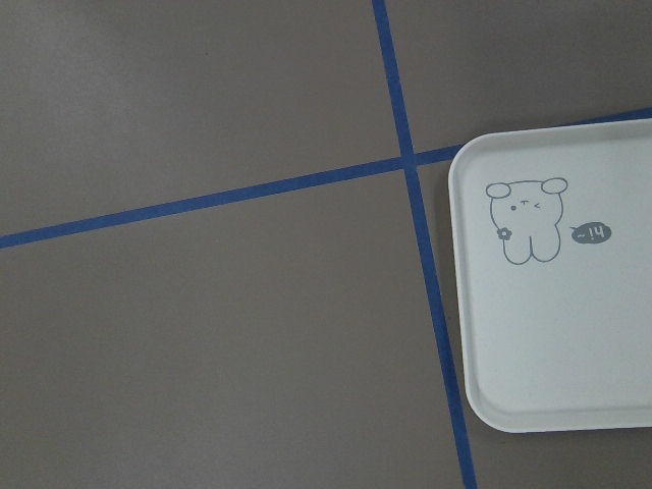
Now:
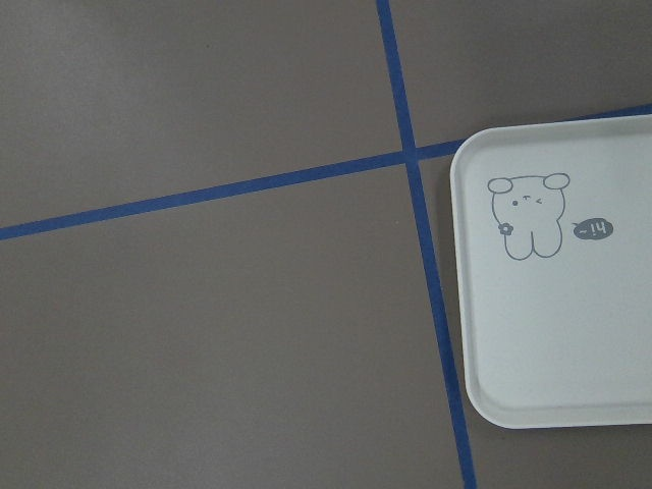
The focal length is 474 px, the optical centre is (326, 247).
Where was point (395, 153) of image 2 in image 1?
[394, 159]
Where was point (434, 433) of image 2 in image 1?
[435, 438]
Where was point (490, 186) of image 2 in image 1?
[488, 192]
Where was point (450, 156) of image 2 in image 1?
[449, 161]
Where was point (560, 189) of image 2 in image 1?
[558, 194]
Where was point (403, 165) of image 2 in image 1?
[402, 171]
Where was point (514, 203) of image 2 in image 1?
[513, 208]
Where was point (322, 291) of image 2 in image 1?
[322, 297]
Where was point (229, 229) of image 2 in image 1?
[229, 236]
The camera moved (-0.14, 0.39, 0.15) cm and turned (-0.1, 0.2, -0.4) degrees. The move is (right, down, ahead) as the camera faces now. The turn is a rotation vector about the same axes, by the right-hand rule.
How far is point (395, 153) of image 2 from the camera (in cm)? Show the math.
Match in image 1: (394, 159)
Lens distortion: small
Corrected for the turn = (394, 159) rotated by (0.1, -0.2, 0.4) degrees = (393, 159)
Shift in y = 159 − 153 = 6 px, too small to triangulate
Estimated depth ≈ 36.9 cm
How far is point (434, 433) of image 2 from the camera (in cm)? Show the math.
Match in image 1: (435, 438)
Lens distortion: small
Corrected for the turn = (435, 438) rotated by (0.1, -0.2, 0.4) degrees = (432, 438)
Shift in y = 438 − 433 = 5 px, too small to triangulate
Estimated depth ≈ 36.2 cm
